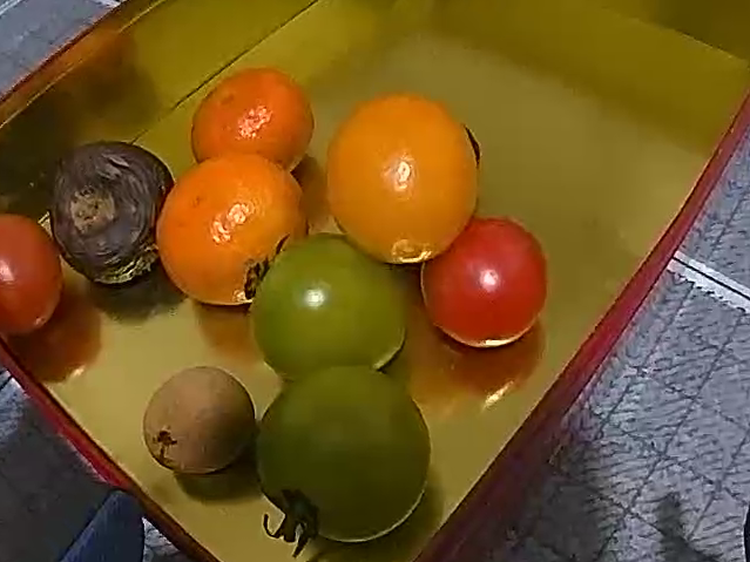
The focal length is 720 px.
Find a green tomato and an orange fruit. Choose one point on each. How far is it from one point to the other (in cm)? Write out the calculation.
Green tomato: at (329, 304), depth ≈ 15.4 cm
Orange fruit: at (400, 162), depth ≈ 14.9 cm
Gap in the image plane ≈ 3.4 cm
Depth gap = 15.4 − 14.9 = 0.5 cm
Distance = √(gap in the image plane² + depth gap²) = √(3.4² + 0.5²) = 3.4 cm
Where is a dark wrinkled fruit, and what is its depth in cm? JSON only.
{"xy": [107, 188], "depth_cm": 18.6}
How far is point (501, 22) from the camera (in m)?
0.262
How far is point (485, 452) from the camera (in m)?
0.166
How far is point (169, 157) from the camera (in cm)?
22.6
